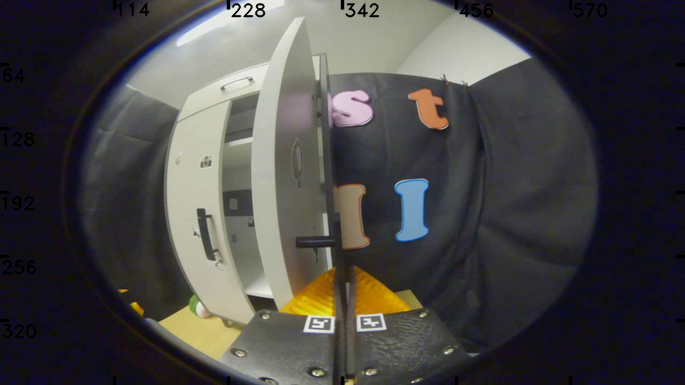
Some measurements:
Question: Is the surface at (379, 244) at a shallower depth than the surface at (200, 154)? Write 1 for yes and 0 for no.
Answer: 0

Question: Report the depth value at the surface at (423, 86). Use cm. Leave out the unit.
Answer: 72.9

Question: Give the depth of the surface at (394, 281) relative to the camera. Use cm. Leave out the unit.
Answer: 76.4

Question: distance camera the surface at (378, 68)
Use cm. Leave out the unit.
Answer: 87.0

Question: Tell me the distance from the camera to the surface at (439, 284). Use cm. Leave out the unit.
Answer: 76.9

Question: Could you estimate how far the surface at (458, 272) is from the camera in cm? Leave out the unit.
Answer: 75.6

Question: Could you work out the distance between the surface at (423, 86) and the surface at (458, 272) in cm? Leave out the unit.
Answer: 126.0

